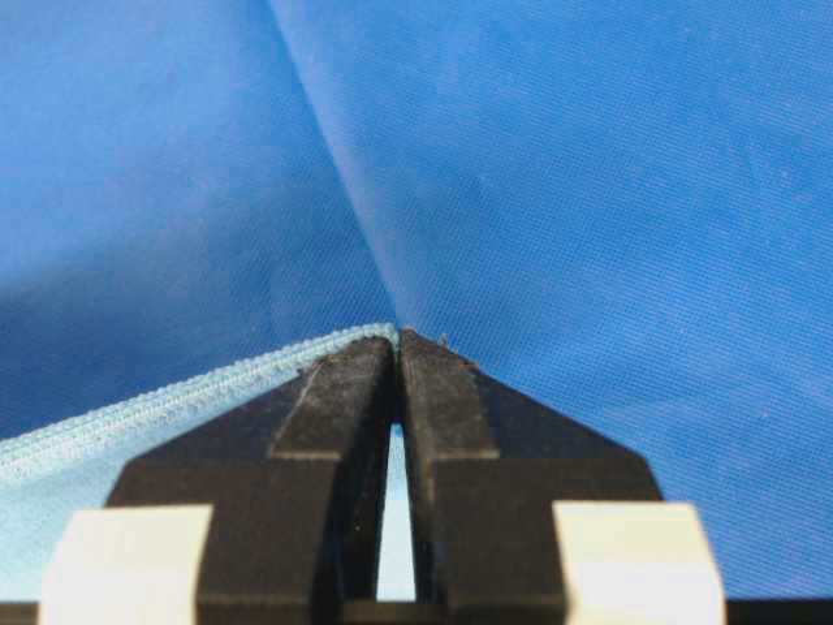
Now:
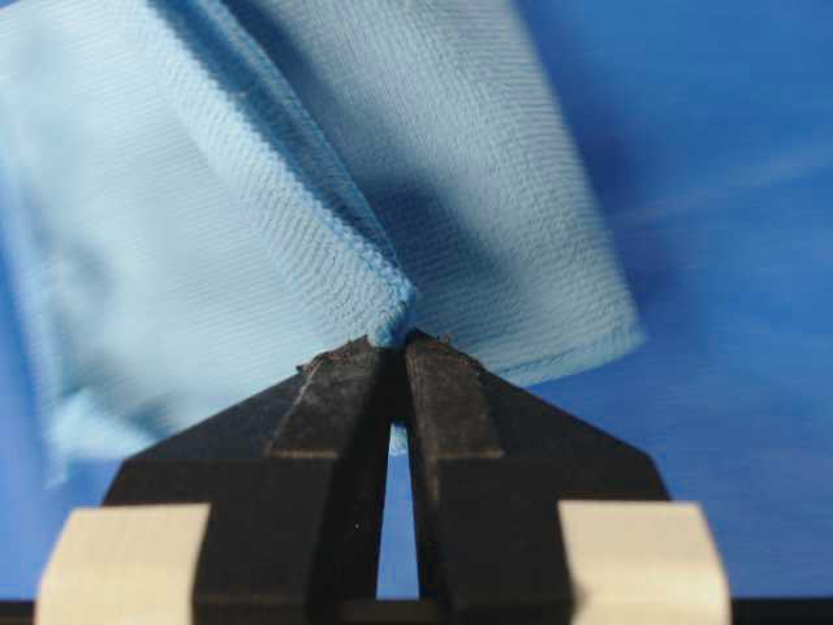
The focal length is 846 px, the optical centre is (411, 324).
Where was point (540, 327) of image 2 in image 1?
out of view
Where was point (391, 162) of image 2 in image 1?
out of view
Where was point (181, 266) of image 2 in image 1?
out of view
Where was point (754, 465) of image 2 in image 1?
out of view
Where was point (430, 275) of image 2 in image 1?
out of view
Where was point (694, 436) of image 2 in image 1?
out of view
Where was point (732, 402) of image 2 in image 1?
out of view
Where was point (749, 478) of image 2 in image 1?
out of view
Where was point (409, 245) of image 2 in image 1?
out of view
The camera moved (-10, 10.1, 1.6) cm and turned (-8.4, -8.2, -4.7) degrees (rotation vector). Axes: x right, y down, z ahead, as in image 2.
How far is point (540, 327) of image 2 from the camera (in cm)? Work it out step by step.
Match in image 1: out of view, so can't triangulate
Depth by eye ~ 19.4 cm
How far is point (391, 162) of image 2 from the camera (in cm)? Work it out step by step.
Match in image 1: out of view, so can't triangulate
Depth by eye ~ 19.3 cm
